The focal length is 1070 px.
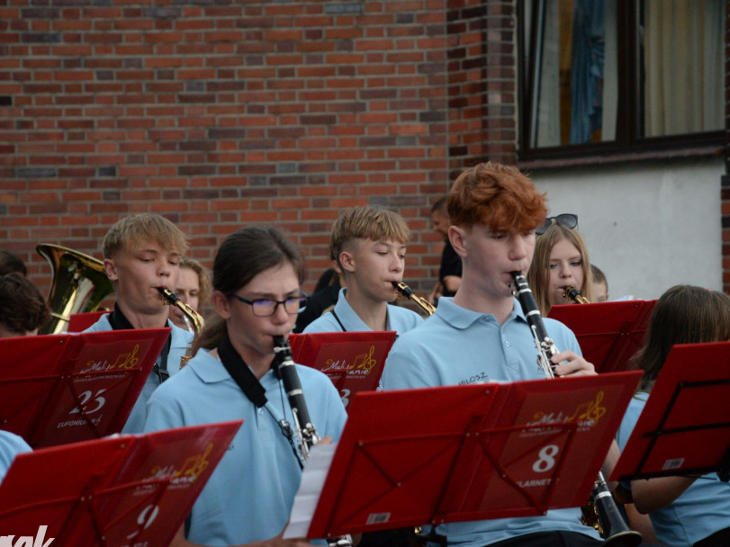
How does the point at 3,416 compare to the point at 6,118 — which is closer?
the point at 3,416

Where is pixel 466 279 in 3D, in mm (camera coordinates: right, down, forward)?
(337, 19, 3526)

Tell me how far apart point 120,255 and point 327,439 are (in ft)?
7.70

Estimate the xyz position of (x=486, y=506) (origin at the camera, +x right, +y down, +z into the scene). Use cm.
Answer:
(32, 61, 277)

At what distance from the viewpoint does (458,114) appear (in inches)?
302

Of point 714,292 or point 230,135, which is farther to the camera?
point 230,135

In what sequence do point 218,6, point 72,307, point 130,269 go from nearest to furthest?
point 130,269 < point 72,307 < point 218,6

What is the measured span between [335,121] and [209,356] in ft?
16.0

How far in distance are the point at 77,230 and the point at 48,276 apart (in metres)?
0.40

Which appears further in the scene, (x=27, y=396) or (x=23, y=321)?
(x=23, y=321)

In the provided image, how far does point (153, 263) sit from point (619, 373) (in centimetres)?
244

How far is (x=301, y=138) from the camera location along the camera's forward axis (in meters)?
7.73

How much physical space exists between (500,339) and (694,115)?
14.7ft

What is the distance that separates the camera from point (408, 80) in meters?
7.67

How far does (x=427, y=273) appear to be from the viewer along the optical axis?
774cm

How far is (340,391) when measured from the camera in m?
3.97

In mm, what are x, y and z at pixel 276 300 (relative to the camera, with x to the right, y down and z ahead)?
(-246, 77, 2977)

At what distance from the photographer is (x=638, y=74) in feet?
24.7

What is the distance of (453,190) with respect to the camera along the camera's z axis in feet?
11.5

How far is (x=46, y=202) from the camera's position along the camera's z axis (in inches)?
306

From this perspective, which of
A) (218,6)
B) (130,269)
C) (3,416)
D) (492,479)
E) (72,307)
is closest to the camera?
(492,479)

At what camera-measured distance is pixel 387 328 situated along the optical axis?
504cm

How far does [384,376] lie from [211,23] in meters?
4.89
